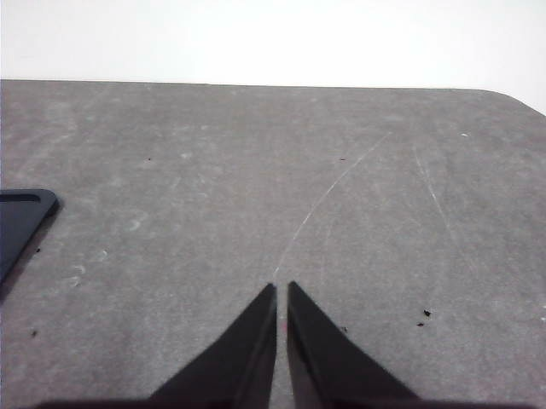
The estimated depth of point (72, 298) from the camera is 10.4 in.
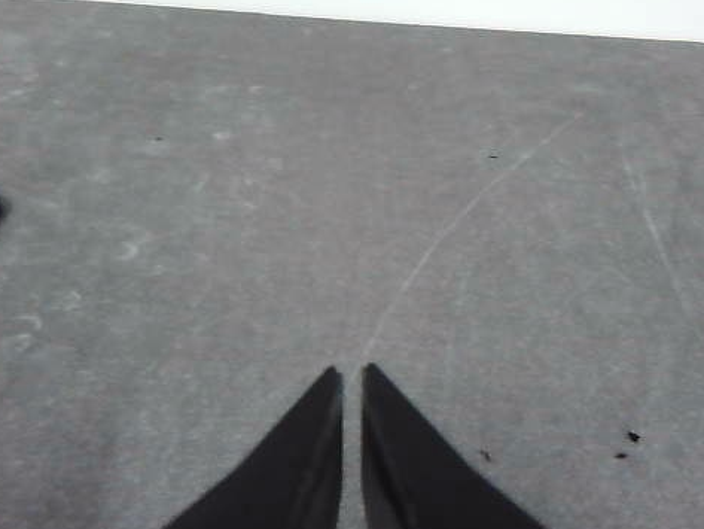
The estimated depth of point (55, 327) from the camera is 11.5 in.
